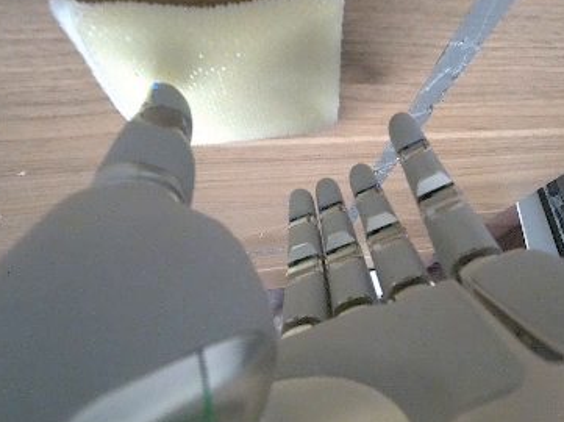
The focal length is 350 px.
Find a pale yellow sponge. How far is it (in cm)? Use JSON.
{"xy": [247, 55], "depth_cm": 14.1}
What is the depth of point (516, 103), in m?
0.230
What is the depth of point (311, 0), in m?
0.131
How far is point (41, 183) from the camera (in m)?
0.224
